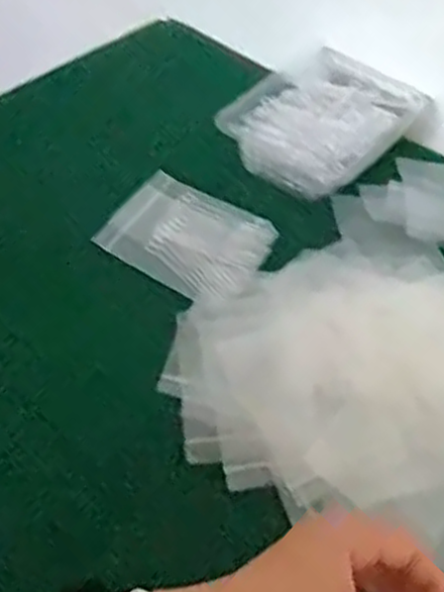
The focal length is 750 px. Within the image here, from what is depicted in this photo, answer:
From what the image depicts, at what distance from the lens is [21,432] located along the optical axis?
469mm

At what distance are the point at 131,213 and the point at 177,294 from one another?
3.40 inches

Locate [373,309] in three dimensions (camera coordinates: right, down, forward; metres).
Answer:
(0.108, 0.009, 0.539)

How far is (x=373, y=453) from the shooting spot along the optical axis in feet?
1.566

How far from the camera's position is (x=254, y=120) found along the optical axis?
65.8 cm

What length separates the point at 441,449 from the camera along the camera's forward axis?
0.484 m

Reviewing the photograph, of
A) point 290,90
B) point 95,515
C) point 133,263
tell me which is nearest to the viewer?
point 95,515

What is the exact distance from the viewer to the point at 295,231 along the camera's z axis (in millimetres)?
620

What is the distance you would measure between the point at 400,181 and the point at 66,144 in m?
0.310

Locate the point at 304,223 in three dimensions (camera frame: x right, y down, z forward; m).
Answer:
(0.068, -0.060, 0.623)

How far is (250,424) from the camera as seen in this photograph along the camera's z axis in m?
0.483

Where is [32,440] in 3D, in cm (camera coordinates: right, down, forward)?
(-11.8, 9.0, 47.0)

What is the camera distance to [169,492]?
471 mm

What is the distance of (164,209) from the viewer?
61.7 cm

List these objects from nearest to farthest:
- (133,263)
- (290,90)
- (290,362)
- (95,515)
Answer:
(95,515)
(290,362)
(133,263)
(290,90)

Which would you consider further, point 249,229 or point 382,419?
point 249,229

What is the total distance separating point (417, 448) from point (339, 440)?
4.9 cm

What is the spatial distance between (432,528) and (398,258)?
220mm

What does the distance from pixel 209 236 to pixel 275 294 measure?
82mm

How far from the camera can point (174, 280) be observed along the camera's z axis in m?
0.573

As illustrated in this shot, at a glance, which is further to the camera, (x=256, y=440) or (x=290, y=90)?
(x=290, y=90)

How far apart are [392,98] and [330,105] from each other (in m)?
0.057

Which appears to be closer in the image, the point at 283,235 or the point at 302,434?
the point at 302,434
